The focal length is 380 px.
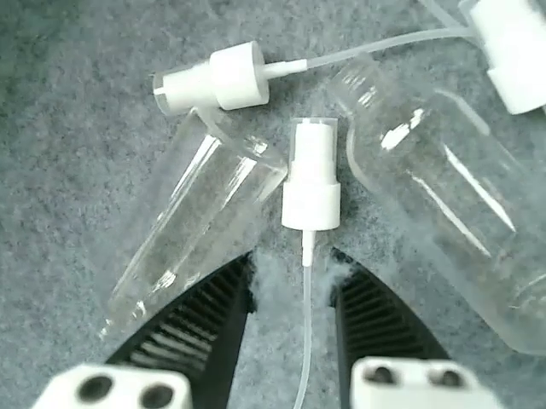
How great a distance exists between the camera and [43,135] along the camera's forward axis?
19.1 cm

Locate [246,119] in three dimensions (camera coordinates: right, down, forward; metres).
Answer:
(-0.011, -0.036, 0.165)

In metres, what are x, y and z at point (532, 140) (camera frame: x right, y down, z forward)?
(0.095, -0.024, 0.141)

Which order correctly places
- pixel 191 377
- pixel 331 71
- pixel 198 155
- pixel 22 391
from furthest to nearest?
pixel 22 391, pixel 198 155, pixel 331 71, pixel 191 377

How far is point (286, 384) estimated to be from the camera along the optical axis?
0.189 meters

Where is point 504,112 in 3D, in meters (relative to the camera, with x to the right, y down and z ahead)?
(0.085, -0.034, 0.142)

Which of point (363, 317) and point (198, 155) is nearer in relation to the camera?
point (363, 317)

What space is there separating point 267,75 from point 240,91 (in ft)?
0.045

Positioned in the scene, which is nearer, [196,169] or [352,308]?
[352,308]

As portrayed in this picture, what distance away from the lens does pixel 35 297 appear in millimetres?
217

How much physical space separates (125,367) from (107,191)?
4.99 inches

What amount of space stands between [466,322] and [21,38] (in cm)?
23.9

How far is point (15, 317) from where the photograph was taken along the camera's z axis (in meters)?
0.225

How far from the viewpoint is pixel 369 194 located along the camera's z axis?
0.524 ft

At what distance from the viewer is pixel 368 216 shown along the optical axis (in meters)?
0.162

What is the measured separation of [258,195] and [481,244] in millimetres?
93

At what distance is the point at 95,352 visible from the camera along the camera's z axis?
0.215 m

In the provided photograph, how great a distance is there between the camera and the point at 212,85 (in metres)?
0.145

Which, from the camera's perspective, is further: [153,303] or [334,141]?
[153,303]

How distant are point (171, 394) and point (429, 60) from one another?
138mm

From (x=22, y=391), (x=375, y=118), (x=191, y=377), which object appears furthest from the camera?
(x=22, y=391)

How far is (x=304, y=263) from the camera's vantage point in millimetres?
162

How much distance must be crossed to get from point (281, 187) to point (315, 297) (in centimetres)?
5.3
